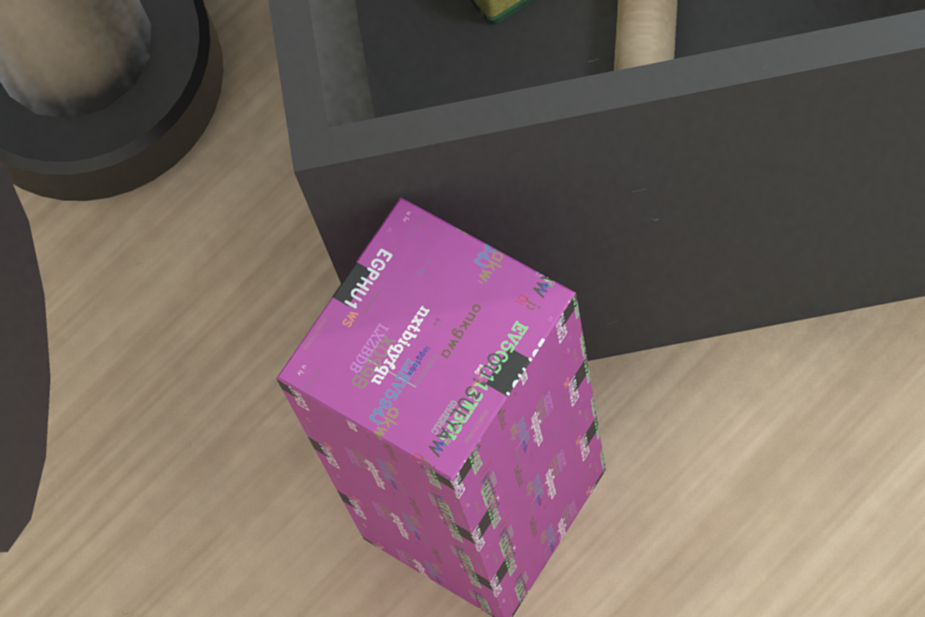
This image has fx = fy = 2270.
depth to the box near (452, 407):
727 millimetres
lens-to-spot at pixel (110, 18) distance:
919 millimetres
distance from the spot at pixel (574, 594) to the box near (452, 407):
193 millimetres
range to the spot at pixel (235, 62):
1002 millimetres
the spot at pixel (583, 542) camera range:
902 millimetres
more distant of the spot at pixel (607, 241) / the spot at pixel (642, 10):
the spot at pixel (642, 10)
